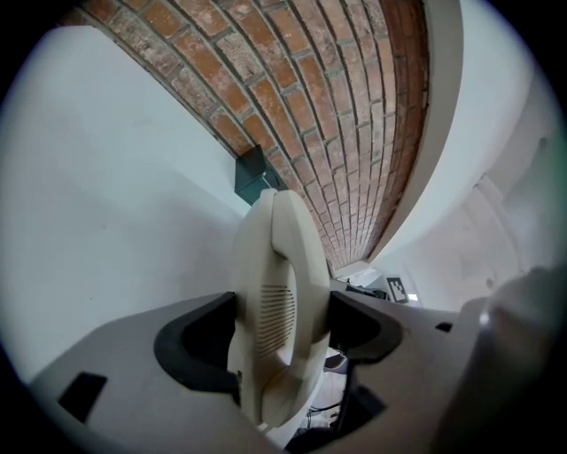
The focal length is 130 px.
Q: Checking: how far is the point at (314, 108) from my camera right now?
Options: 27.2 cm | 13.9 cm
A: 27.2 cm
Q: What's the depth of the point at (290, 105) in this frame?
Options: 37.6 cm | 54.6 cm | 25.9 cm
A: 25.9 cm
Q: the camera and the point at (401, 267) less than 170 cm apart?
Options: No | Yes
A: No
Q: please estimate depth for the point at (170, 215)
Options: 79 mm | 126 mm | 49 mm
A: 126 mm
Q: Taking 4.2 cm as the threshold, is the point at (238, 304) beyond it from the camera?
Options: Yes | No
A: Yes
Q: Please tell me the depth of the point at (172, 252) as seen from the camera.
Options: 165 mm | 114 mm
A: 114 mm
